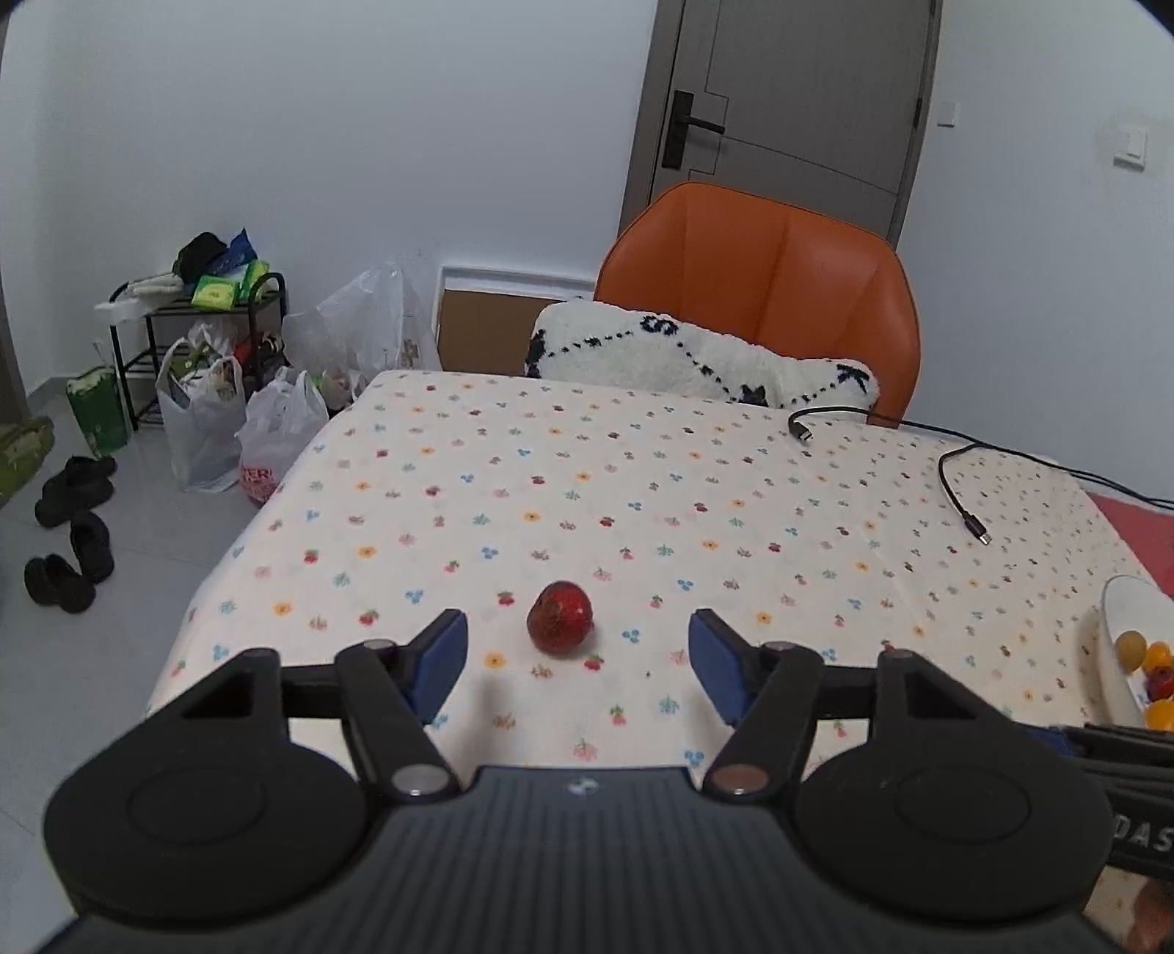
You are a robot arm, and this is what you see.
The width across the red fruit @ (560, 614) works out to 0.022m.
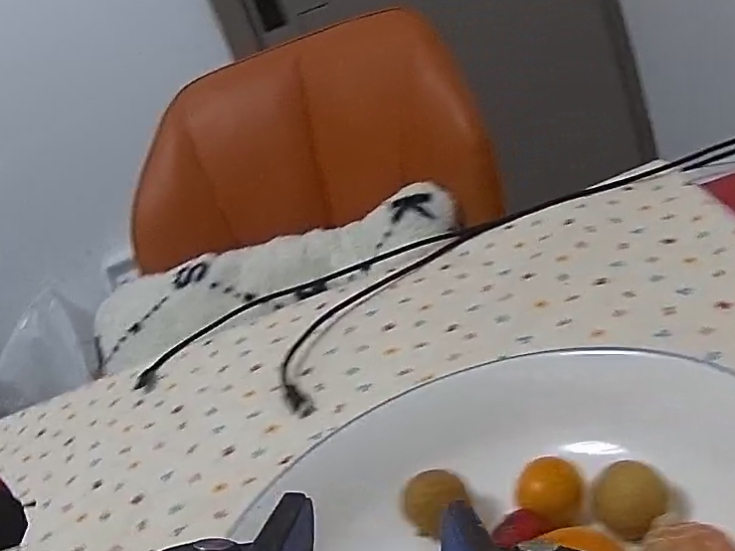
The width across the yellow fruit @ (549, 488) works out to 0.023m.
